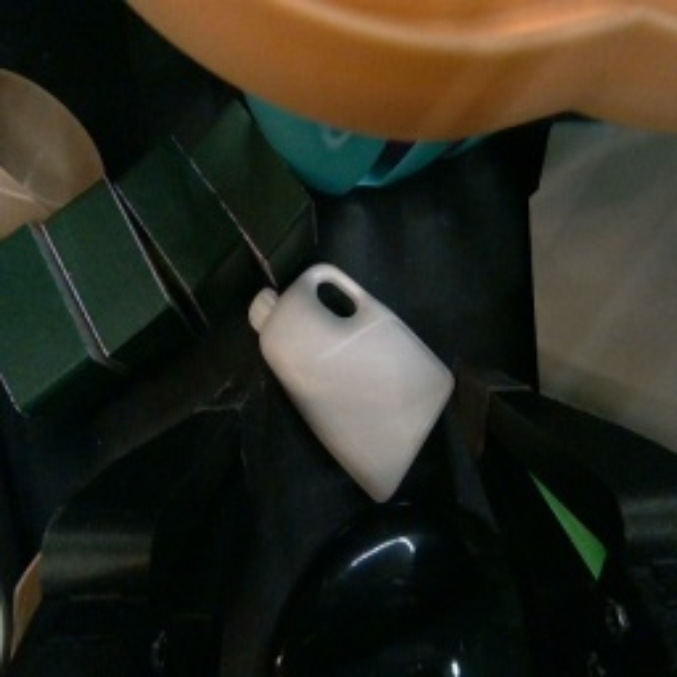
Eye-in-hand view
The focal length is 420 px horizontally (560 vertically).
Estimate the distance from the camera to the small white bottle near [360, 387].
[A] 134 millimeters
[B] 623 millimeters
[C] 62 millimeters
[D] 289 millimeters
A
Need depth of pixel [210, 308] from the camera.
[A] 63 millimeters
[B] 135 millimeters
B
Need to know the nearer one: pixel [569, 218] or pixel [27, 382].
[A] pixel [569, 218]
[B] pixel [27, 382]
B
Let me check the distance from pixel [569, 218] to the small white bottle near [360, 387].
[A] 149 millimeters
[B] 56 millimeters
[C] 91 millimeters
C
